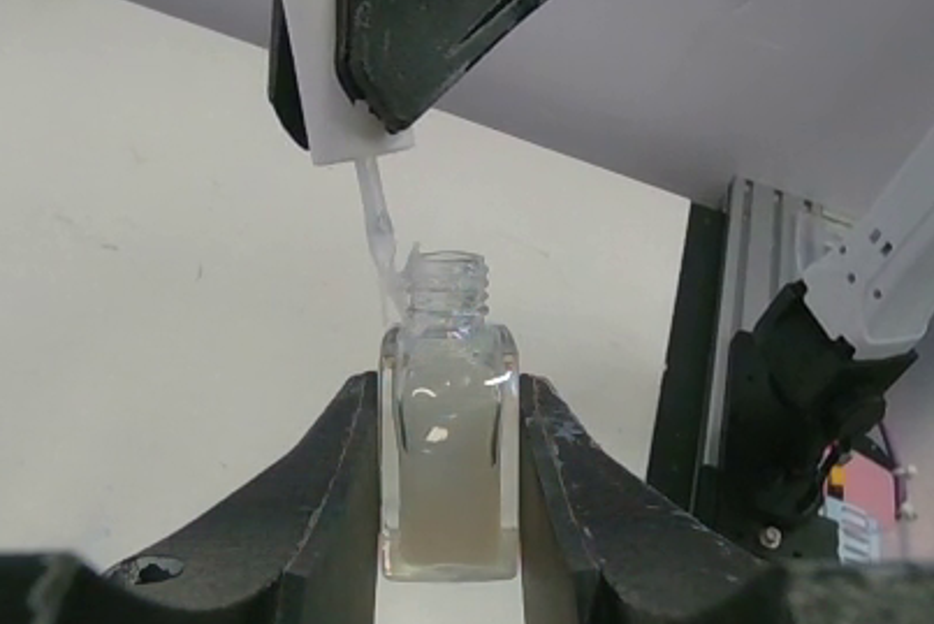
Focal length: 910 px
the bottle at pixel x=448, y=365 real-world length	4.9 cm.
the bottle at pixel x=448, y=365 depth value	13.0 cm.
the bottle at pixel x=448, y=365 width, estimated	1.9 cm.
